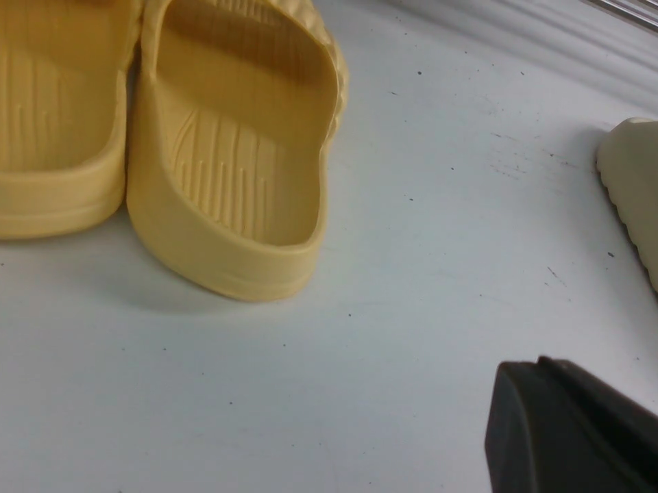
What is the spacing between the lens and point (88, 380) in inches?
7.75

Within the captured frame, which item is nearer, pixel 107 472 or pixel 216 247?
pixel 107 472

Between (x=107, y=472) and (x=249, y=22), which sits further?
(x=249, y=22)

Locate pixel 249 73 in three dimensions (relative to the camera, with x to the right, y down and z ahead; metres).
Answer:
(-0.042, -0.092, 0.328)

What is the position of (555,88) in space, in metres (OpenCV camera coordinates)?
(0.188, -0.131, 0.529)

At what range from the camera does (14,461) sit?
17.2 cm

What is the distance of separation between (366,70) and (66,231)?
0.26 meters

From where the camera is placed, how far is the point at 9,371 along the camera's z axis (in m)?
0.19

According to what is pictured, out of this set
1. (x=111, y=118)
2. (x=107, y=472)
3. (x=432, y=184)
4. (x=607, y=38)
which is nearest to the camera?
(x=107, y=472)

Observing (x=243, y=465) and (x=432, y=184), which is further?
(x=432, y=184)

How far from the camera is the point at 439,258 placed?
315 millimetres

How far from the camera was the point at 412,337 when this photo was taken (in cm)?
27.1

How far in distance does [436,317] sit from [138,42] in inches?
7.21

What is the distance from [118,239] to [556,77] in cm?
43.6

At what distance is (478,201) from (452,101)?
104mm

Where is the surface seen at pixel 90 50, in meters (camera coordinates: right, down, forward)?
(-0.109, -0.090, 0.281)

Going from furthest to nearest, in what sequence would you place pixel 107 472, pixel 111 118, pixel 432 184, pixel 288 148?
1. pixel 432 184
2. pixel 288 148
3. pixel 111 118
4. pixel 107 472

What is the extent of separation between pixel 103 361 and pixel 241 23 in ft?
0.66

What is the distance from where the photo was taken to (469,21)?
544 mm

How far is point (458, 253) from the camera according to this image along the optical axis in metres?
0.32

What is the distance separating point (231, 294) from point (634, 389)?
20.9 cm

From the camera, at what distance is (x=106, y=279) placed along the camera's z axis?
0.23m

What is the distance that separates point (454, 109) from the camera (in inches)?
16.89
